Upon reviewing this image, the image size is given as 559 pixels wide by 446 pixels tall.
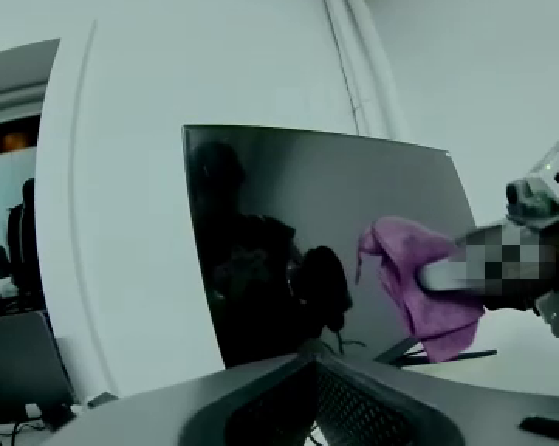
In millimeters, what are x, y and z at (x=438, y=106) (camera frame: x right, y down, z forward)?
(699, -549, 848)

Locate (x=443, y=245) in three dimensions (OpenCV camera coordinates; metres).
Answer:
(0.147, 0.019, 0.177)

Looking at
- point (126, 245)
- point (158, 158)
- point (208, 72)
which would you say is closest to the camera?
point (126, 245)

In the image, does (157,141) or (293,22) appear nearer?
(157,141)

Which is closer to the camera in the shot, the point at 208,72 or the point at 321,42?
the point at 208,72

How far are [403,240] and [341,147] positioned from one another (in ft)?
0.771

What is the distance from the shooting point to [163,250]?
0.599 meters

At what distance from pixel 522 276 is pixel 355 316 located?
208 millimetres

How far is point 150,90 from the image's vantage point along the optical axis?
25.53 inches

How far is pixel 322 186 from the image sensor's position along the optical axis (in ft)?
1.102

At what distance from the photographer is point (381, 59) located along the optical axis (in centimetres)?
102.3

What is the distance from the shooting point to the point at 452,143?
819mm

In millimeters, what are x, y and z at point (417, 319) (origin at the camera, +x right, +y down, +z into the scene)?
(117, 84, 169)

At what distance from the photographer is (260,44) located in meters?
0.839

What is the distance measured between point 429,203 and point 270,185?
1.112 ft

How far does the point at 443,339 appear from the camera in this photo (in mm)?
160

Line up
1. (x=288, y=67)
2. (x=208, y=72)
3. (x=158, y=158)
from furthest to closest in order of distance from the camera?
1. (x=288, y=67)
2. (x=208, y=72)
3. (x=158, y=158)

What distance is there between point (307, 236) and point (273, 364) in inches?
8.54

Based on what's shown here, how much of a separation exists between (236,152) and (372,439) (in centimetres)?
31.0

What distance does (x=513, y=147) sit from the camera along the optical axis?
0.617m

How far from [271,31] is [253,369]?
1.189m

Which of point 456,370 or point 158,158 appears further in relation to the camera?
point 158,158

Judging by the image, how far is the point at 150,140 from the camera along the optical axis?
0.631 meters
